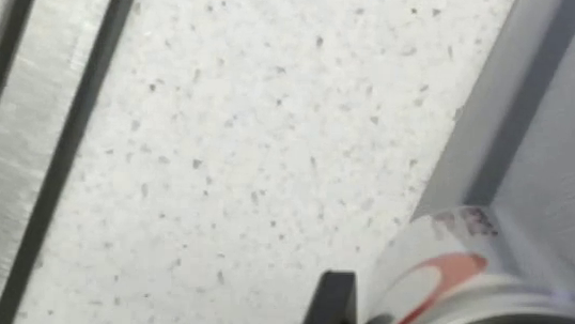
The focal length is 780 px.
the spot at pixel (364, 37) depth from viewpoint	24 centimeters.
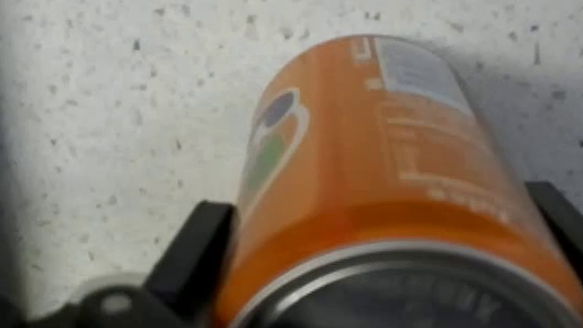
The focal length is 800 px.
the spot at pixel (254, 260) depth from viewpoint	12 centimeters.
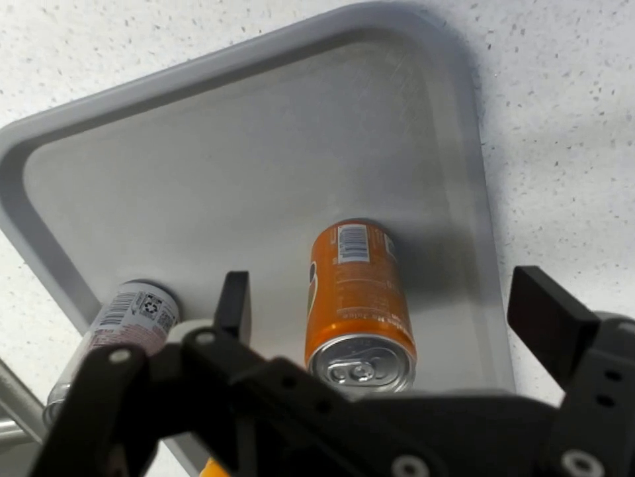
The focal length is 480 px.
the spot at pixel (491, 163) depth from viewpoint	30 centimeters.
